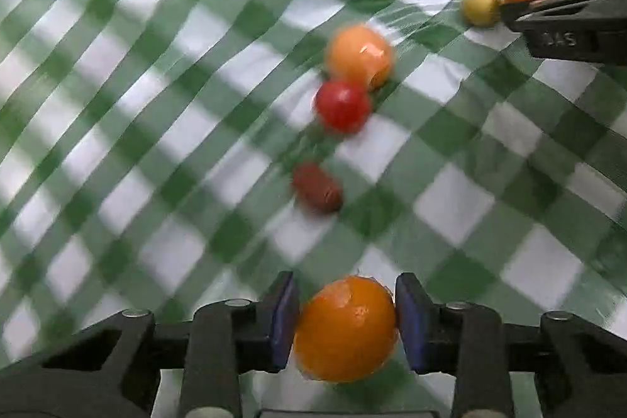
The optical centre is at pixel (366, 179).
Write the position of the dark red oblong date relative to the camera as x, y, z, in inches, using the axes x right, y down, z forward.
Answer: [-0.6, 0.4, 9.4]
